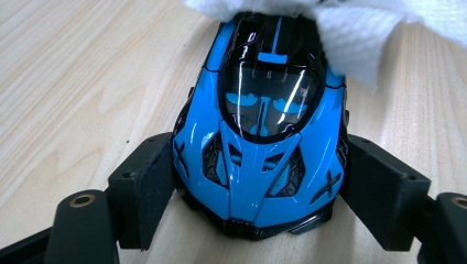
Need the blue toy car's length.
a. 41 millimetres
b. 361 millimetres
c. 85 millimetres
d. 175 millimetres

c

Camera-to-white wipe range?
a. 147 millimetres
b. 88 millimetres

b

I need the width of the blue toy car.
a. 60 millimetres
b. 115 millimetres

a

